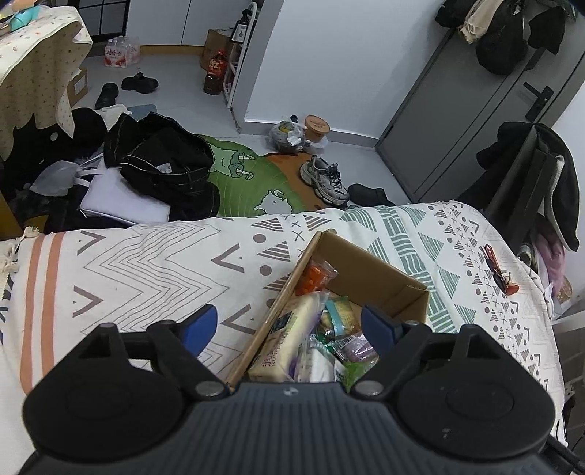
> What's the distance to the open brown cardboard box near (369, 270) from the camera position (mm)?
310 mm or so.
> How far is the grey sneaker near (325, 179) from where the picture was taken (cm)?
Roughly 110.6 cm from the viewpoint.
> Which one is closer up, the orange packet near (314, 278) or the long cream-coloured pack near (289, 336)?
The long cream-coloured pack is closer to the camera.
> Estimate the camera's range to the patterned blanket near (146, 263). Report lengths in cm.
Close to 29.3 cm.
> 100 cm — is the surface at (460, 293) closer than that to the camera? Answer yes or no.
yes
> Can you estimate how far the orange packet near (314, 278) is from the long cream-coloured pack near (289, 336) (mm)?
Estimated: 88 mm.
